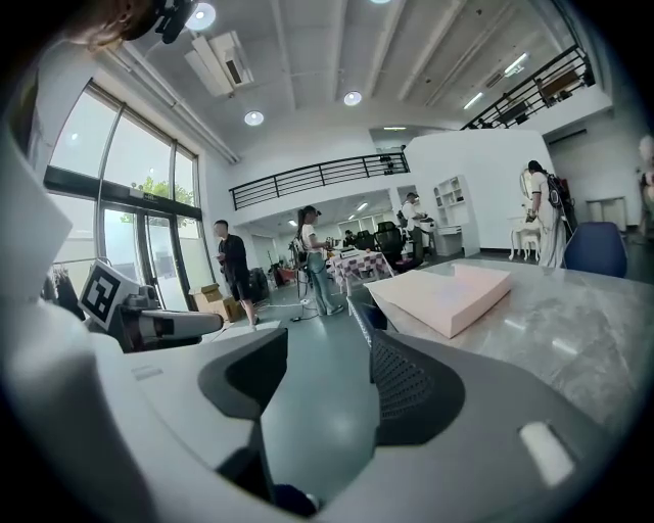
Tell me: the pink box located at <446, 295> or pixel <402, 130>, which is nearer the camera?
pink box located at <446, 295>
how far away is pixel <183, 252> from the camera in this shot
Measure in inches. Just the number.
104.1
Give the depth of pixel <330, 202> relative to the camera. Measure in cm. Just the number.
500.7
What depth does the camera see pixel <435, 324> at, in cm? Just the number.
30.1
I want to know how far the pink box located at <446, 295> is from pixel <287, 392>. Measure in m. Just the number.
1.228
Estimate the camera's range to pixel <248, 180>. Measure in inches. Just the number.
180.1
